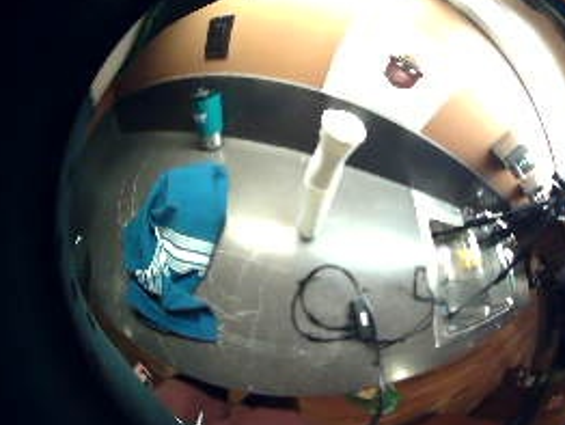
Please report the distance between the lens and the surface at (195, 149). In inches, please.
20 in

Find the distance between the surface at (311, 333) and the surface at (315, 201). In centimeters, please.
24 cm

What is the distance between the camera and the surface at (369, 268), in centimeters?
35 cm

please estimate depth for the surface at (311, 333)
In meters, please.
0.27 m

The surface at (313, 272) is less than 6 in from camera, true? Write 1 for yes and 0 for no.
0

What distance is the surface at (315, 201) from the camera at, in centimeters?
27 cm

